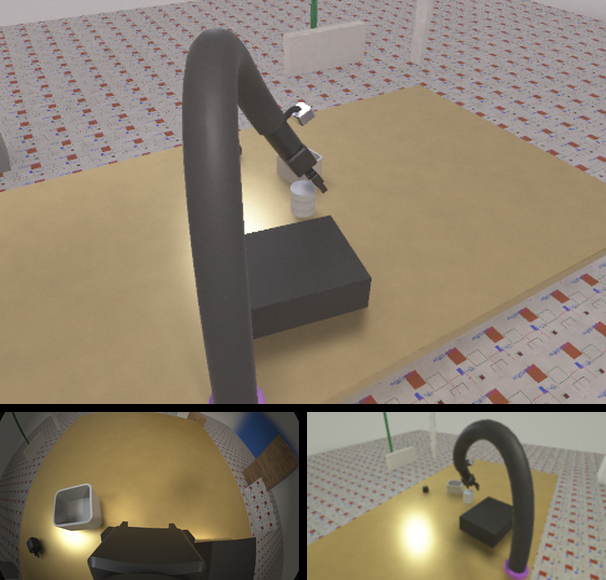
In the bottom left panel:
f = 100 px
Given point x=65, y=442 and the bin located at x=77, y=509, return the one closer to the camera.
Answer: bin located at x=77, y=509
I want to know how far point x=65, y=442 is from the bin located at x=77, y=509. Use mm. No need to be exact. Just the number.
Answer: 362
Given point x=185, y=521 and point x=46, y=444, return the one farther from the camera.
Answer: point x=46, y=444
